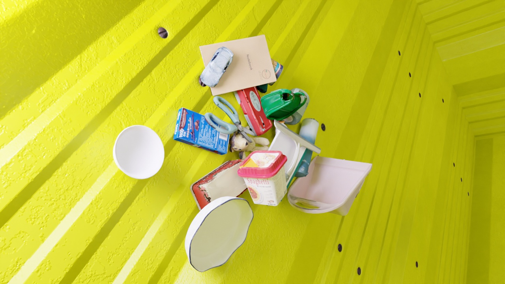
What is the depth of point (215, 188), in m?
0.93
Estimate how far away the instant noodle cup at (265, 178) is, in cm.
98.3
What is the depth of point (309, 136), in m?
1.23
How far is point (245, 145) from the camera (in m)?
1.04
